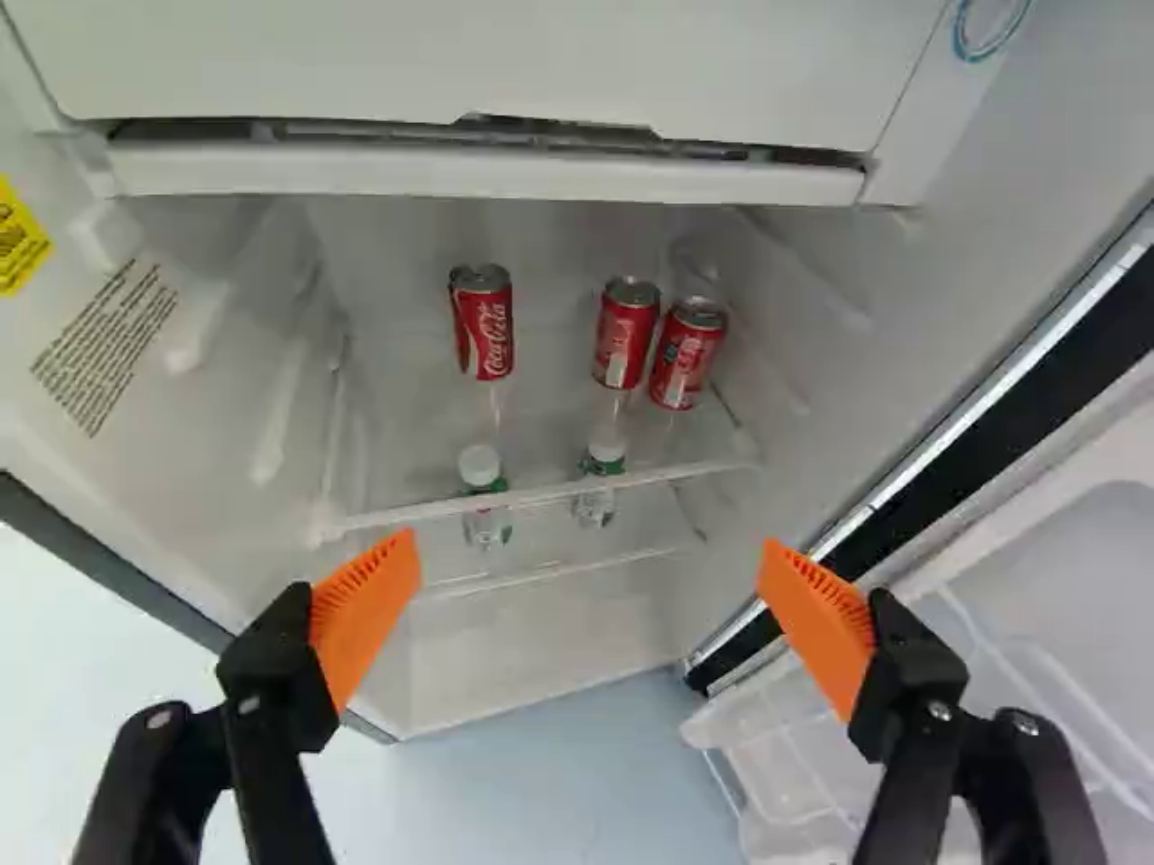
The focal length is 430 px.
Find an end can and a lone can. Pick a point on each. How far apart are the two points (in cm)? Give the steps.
End can: at (687, 355), depth ≈ 40.6 cm
Lone can: at (485, 325), depth ≈ 40.2 cm
Offset across the image ≈ 19.1 cm
Depth offset = 40.6 - 40.2 = 0.4 cm
Distance = √(offset across the image² + depth offset²) = √(19.1² + 0.4²) = 19.1 cm
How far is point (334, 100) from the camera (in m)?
0.144
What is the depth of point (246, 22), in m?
0.122
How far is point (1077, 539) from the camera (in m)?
0.186
